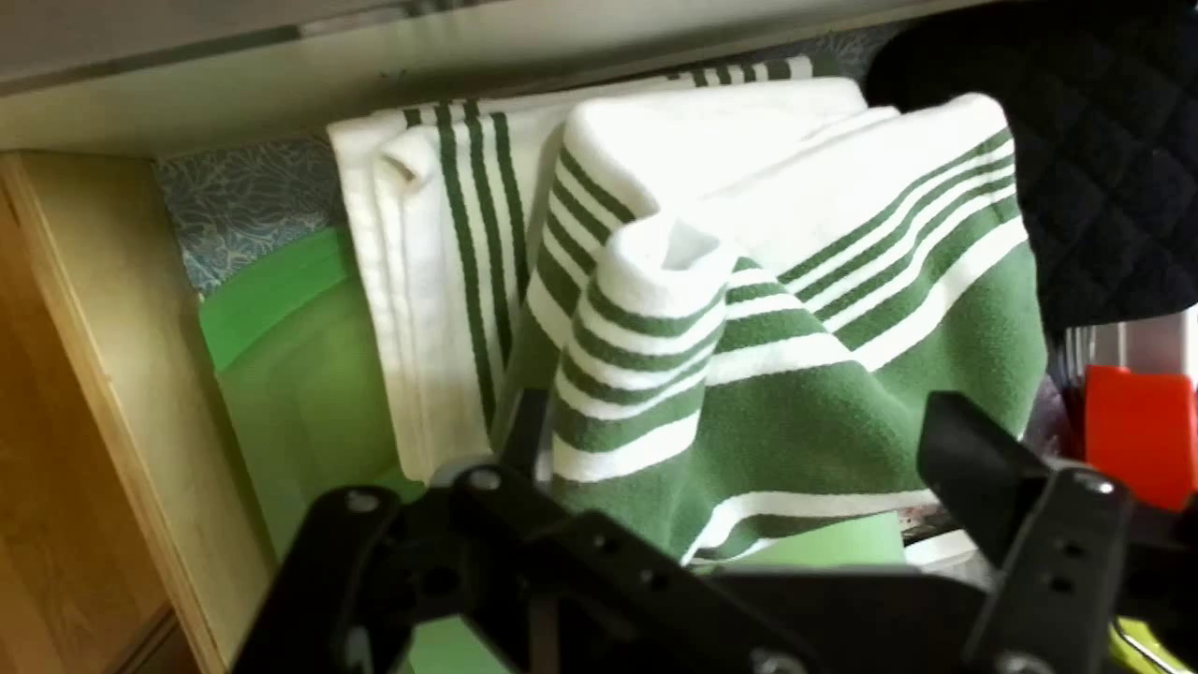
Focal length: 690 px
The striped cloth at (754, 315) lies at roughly 0.262 m from the camera.
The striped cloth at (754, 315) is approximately 0.228 m in width.
